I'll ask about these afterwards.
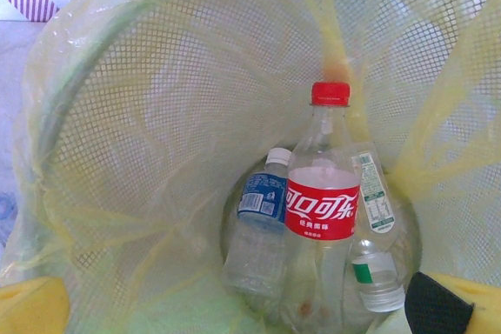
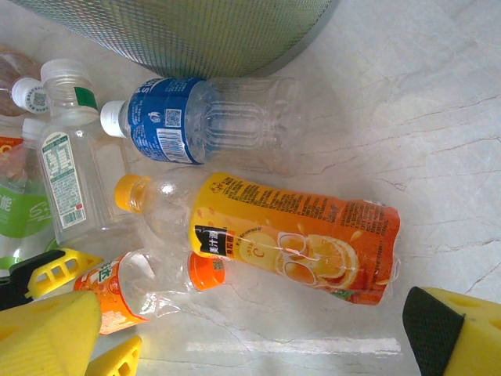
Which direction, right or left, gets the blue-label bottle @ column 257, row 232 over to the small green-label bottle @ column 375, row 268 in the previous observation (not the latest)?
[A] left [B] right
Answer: [B]
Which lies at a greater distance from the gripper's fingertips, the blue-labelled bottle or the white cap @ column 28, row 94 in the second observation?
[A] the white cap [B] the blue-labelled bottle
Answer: [A]
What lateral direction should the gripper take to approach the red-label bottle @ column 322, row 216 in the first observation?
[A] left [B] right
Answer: [B]
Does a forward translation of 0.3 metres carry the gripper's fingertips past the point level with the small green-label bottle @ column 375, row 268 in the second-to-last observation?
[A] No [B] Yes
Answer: [B]
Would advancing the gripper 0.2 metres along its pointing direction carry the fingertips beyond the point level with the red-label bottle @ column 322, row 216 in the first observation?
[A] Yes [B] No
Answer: [A]
